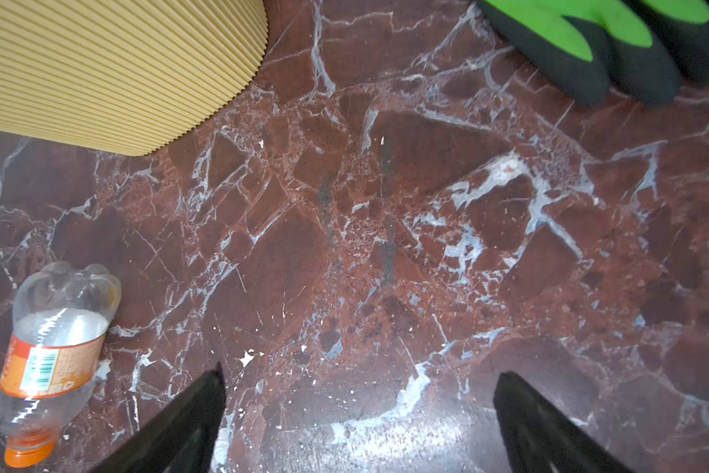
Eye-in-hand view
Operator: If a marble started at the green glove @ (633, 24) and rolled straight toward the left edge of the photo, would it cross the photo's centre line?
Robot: Yes
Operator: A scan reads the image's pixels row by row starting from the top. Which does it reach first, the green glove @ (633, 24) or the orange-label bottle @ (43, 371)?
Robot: The green glove
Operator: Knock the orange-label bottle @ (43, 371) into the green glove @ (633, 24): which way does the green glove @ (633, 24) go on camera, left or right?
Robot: Right
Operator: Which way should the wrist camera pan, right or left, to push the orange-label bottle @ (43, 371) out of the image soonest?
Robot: Right
